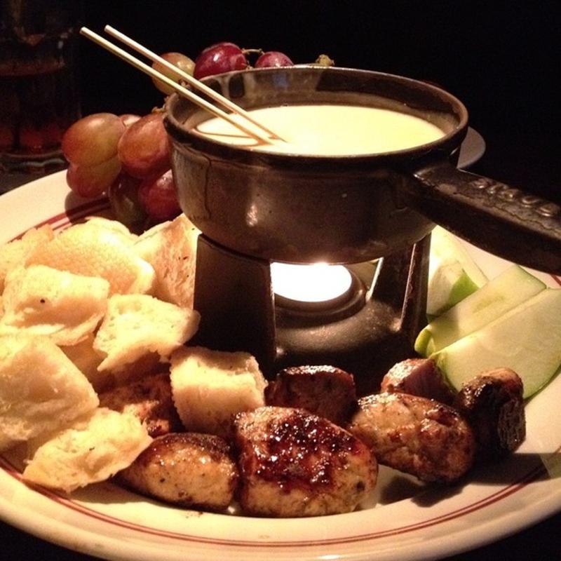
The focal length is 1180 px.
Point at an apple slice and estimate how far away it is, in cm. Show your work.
Position in the image: (478, 308)
Edge pixels: (415, 349), (533, 275)
Apparent size = sqrt((533 - 415)^2 + (349 - 275)^2) = 139 px
True size ≈ 6.2 cm
Distance = focal length * true size / apparent size = 1180 * 6.2 / 139 = 52.6 cm
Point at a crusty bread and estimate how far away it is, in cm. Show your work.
Position in the image: (86, 451)
Edge pixels: (23, 476), (145, 428)
Apparent size = sqrt((145 - 23)^2 + (476 - 428)^2) = 131 px
True size ≈ 4.7 cm
Distance = focal length * true size / apparent size = 1180 * 4.7 / 131 = 42.3 cm
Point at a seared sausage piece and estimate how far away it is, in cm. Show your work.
Position in the image: (299, 464)
Edge pixels: (234, 444), (374, 484)
Apparent size = sqrt((374 - 234)^2 + (484 - 444)^2) = 146 px
True size ≈ 5.2 cm
Distance = focal length * true size / apparent size = 1180 * 5.2 / 146 = 42.0 cm
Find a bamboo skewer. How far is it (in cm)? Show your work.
Position in the image: (175, 86)
Edge pixels: (80, 30), (271, 142)
Apparent size = sqrt((271 - 80)^2 + (142 - 30)^2) = 221 px
True size ≈ 8.9 cm
Distance = focal length * true size / apparent size = 1180 * 8.9 / 221 = 47.5 cm
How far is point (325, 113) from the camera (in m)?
0.515
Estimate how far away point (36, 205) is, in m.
0.627
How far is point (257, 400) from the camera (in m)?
0.457
